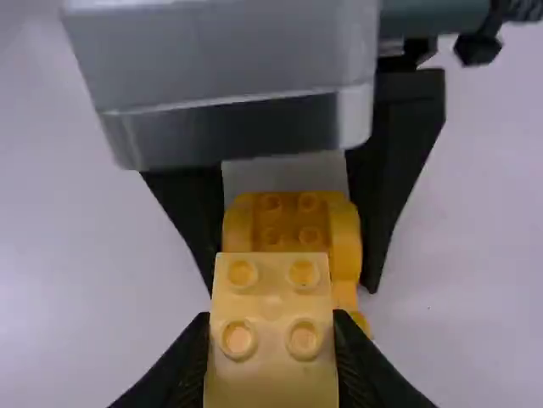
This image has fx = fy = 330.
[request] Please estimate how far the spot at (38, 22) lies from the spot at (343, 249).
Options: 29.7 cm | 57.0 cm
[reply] 29.7 cm
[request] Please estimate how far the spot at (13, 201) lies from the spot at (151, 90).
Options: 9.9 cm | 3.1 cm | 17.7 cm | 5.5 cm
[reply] 17.7 cm
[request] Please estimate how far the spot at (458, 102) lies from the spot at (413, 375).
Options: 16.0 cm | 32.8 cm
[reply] 16.0 cm
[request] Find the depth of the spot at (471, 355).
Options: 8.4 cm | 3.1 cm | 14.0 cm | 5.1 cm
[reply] 14.0 cm
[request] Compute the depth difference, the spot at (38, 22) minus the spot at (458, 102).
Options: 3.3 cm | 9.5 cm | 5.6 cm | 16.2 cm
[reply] 5.6 cm
